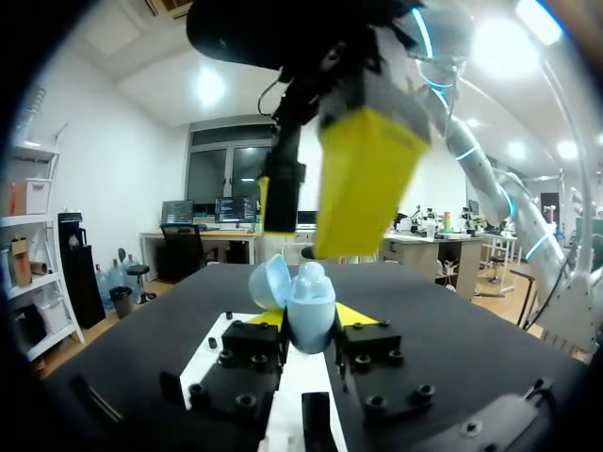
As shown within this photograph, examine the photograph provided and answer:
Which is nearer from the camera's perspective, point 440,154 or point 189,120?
point 189,120

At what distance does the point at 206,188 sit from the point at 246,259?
1481 mm

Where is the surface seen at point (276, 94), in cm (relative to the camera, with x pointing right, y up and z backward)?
(-43.1, 173.5, -208.2)

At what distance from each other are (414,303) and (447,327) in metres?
0.106

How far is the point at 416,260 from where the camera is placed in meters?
1.367

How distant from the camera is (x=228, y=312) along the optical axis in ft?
0.928

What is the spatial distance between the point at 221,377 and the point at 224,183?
309.0 cm

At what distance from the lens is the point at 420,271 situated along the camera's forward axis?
1.372 m

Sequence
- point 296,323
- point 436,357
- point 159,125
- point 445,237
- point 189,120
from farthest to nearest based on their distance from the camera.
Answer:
point 189,120 → point 159,125 → point 445,237 → point 436,357 → point 296,323

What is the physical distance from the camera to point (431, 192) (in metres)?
2.666

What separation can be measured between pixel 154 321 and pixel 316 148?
9.262 ft

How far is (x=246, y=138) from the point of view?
8.963 ft

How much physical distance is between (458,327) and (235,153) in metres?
3.176

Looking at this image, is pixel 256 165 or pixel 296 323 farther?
pixel 256 165

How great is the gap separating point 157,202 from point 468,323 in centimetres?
312.9

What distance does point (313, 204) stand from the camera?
2.734 meters

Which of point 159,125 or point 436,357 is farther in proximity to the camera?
point 159,125

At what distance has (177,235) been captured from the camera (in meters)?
1.506

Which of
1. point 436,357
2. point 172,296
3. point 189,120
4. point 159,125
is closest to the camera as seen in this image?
point 436,357

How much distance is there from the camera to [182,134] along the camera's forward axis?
2.534 meters

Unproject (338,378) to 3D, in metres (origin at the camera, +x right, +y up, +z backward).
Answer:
(0.030, -0.156, -0.164)

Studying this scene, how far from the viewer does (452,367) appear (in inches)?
5.56

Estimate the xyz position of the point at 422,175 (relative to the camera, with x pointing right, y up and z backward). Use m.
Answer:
(1.746, 0.847, -2.647)
